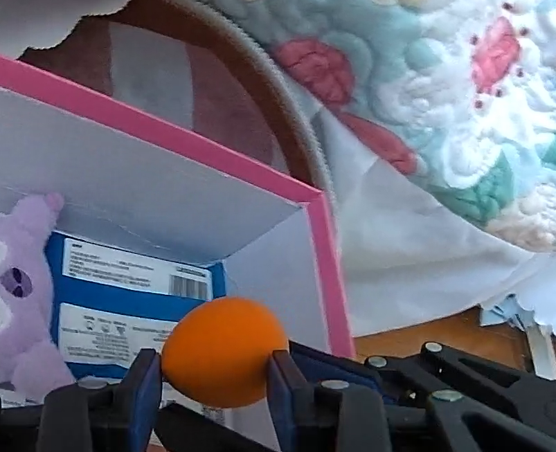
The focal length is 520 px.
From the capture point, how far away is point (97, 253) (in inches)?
10.21

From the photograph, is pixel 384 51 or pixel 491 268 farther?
pixel 491 268

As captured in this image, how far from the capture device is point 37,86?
0.18 metres

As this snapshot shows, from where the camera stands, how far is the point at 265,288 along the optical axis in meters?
0.28

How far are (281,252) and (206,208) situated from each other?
4.8 cm

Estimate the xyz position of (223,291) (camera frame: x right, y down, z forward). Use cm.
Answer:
(-3.2, 3.9, 30.8)

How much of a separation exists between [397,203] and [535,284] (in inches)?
13.39

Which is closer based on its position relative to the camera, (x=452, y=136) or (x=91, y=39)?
(x=452, y=136)

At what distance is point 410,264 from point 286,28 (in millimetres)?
195

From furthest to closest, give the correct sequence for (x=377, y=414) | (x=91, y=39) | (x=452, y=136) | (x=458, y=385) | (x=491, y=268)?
(x=491, y=268)
(x=91, y=39)
(x=452, y=136)
(x=458, y=385)
(x=377, y=414)

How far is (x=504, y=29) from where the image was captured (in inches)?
9.16

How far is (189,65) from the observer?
0.917ft

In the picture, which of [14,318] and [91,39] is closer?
[14,318]

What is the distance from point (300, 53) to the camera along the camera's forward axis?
0.778 ft

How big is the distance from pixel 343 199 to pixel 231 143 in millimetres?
73

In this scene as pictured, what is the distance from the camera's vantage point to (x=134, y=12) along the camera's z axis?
0.888 ft

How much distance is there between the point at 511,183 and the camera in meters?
0.29

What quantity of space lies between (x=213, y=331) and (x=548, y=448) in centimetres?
10.2

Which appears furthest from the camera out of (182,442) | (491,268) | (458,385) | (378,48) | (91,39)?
(491,268)

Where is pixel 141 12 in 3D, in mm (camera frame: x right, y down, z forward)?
(-74, -121, 266)

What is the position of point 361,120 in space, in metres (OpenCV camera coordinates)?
(0.044, -0.054, 0.260)

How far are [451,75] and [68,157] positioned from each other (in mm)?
181

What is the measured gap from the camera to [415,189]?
0.30m
